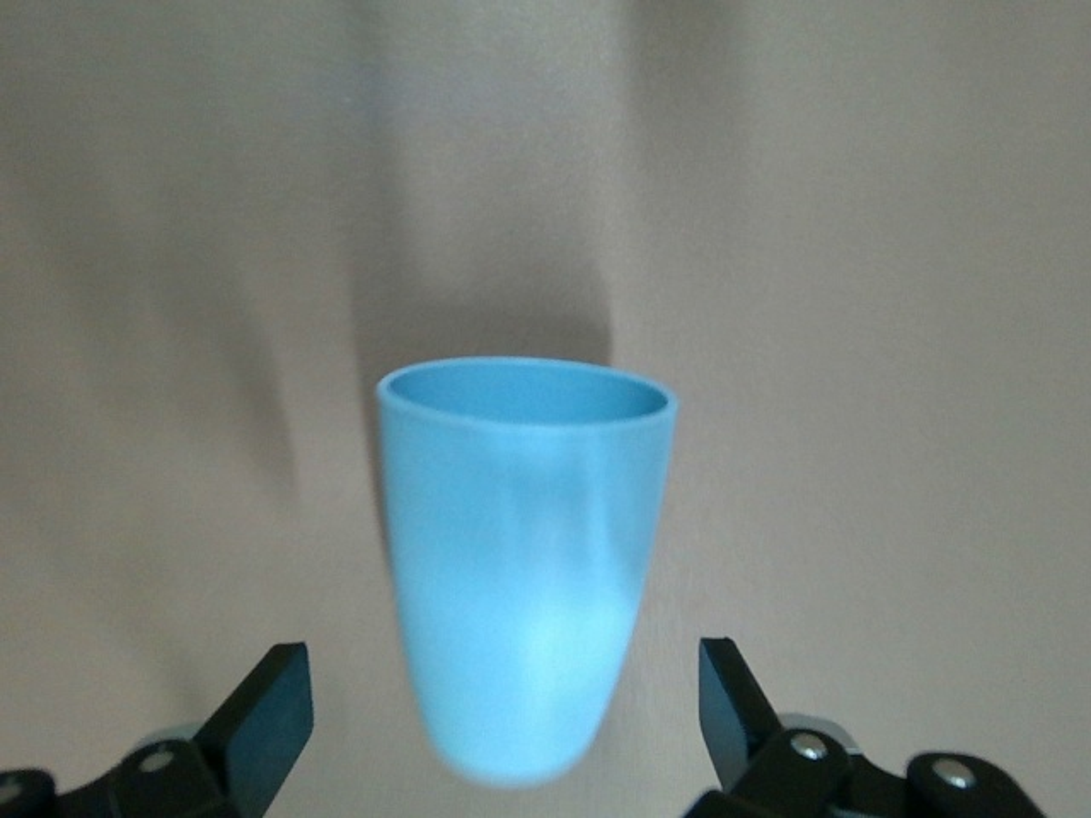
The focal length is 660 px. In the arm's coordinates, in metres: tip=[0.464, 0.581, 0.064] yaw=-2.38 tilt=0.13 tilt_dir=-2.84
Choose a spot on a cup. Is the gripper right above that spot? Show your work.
Cup: at (520, 546)
Going straight down, the gripper lands at: (502, 620)
Offset right in the picture ≈ 0.005 m
Offset up in the picture ≈ 0.021 m
Picture right, in the arm's axes = (cos(yaw), sin(yaw)) = (cos(-2.38), sin(-2.38)) = (-0.724, -0.690)
Picture up, in the arm's axes = (-sin(yaw), cos(yaw)) = (0.690, -0.724)
Move = offset right * picture right + offset up * picture up = 0.005 * (-0.724, -0.690) + 0.021 * (0.690, -0.724) = (0.011, -0.019) m
Target = tip + move = (0.464, 0.581) + (0.011, -0.019) = (0.475, 0.562) m
Distance to move = sqrt(0.011^2 + (-0.019)^2) = 0.022 m
Lined up (within 0.02 m)? 0.022 >= 0.02, so no
